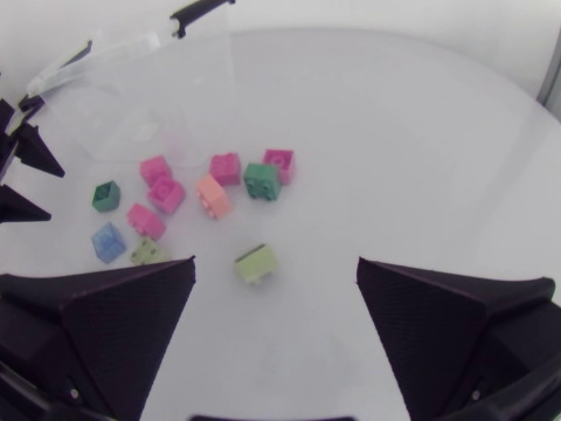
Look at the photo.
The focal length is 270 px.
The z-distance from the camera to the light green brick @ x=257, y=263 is 7.9 in.
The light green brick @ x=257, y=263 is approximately 1.2 in in width.
